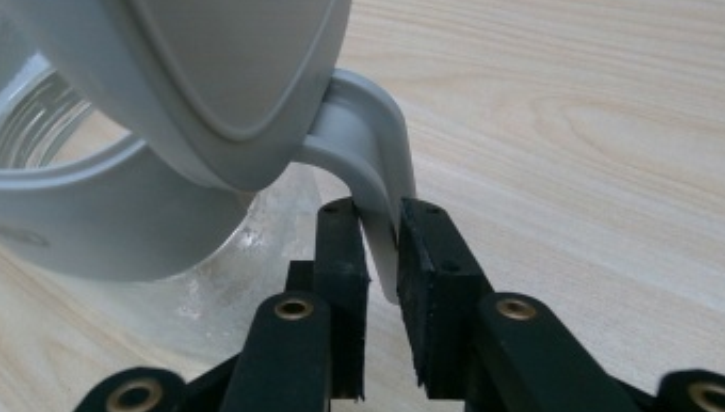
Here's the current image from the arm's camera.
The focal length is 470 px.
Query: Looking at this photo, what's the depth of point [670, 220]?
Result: The depth is 17.3 centimeters.
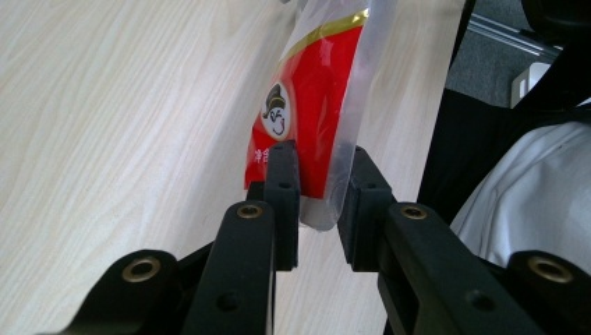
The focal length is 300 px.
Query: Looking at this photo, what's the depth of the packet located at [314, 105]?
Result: The depth is 10.4 centimeters.
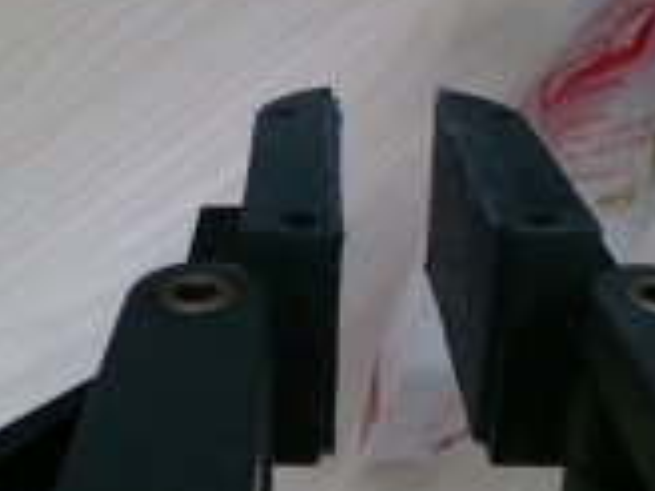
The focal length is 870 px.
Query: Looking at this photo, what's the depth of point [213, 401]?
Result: The depth is 6.5 centimeters.
